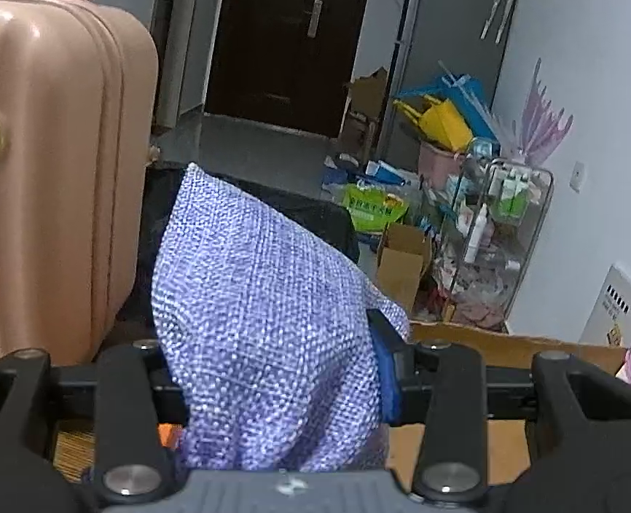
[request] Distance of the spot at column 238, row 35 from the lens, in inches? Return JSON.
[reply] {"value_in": 167.0}
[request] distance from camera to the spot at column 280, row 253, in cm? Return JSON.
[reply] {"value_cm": 13.4}
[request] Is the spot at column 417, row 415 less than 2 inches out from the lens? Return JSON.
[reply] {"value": false}
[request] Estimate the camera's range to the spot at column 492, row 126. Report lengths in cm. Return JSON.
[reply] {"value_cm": 206.9}
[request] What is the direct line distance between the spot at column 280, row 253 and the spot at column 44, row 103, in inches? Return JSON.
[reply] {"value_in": 5.8}
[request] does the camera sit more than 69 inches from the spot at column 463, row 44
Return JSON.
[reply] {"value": true}
